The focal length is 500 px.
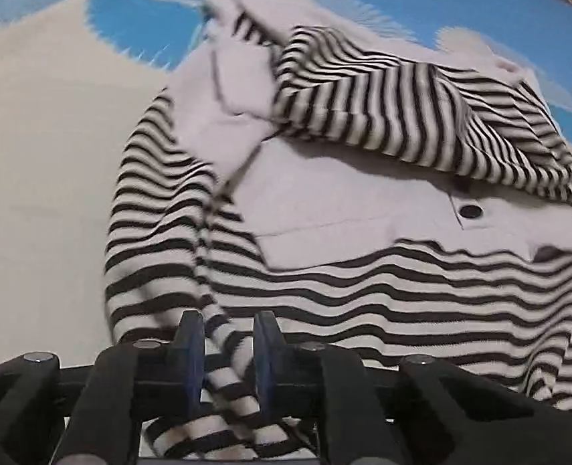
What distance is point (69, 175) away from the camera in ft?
1.043

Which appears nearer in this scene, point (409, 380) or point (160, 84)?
point (409, 380)

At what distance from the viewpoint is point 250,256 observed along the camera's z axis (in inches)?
12.10

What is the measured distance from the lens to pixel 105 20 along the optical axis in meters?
0.458

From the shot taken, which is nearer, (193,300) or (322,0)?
(193,300)

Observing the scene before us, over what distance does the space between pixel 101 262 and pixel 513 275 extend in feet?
0.981

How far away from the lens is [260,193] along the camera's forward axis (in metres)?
0.351

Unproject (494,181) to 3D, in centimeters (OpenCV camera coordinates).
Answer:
(18.8, -4.3, 41.9)

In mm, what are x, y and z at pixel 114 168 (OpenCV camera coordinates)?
(-121, -45, 335)

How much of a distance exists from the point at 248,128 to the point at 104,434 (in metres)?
0.336

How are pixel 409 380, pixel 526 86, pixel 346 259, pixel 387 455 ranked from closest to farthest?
pixel 387 455
pixel 409 380
pixel 346 259
pixel 526 86

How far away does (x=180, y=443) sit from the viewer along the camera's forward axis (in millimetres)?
202

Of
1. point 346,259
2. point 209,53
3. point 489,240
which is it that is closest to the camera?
point 346,259

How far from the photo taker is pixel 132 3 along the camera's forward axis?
0.495 m

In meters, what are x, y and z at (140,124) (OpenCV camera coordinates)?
(-0.109, -0.081, 0.358)

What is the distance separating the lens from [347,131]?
38.7 cm

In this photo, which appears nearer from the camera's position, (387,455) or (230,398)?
(387,455)

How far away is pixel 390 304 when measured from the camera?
309 millimetres

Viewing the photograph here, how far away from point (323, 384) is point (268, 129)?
0.322 meters

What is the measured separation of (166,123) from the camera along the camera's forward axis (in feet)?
1.197

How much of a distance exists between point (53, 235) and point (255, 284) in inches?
5.04

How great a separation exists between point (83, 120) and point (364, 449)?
35.4cm

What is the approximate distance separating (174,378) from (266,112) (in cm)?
33.3
